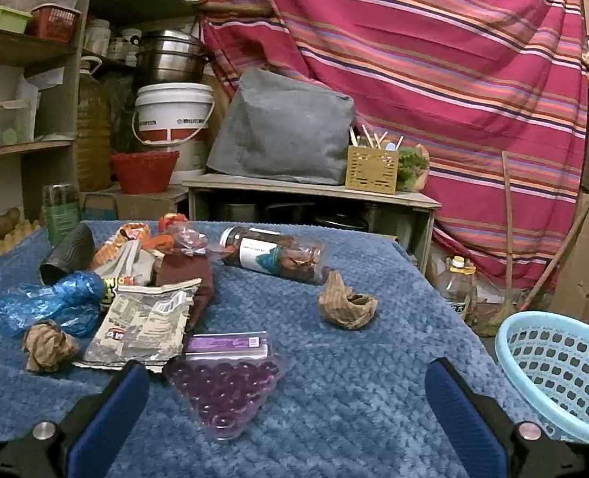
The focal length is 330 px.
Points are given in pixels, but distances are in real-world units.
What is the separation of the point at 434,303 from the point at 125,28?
5.160 ft

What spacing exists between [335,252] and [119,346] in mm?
373

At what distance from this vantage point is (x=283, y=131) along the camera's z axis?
1.005 meters

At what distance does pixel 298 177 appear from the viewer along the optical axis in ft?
3.423

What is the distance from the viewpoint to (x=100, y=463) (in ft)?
0.198

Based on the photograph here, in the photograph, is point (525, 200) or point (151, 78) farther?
point (525, 200)

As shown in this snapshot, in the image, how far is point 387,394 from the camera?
0.229 metres

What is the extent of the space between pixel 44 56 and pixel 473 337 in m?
1.207

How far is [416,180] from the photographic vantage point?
1128mm

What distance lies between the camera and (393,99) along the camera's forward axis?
121.7cm

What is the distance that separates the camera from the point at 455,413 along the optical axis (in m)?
0.080

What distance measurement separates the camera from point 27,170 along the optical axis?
83.8cm

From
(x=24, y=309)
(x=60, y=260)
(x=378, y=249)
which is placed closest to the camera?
(x=24, y=309)

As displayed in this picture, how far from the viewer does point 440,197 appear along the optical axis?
1341 mm

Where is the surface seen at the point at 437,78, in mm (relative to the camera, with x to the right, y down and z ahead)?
(593, -674, 1187)

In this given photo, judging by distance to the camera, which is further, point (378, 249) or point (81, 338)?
point (378, 249)

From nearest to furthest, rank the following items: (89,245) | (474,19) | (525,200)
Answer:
(89,245) → (474,19) → (525,200)

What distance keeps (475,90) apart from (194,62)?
3.772 ft

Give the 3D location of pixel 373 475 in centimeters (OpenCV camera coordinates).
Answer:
(4.8, 13.7, 15.6)

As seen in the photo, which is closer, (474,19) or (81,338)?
(81,338)

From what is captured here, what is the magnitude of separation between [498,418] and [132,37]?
1.437 meters

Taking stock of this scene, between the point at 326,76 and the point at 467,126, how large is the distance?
627mm

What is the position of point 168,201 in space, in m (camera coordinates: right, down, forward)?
(-0.343, -0.105, 0.866)
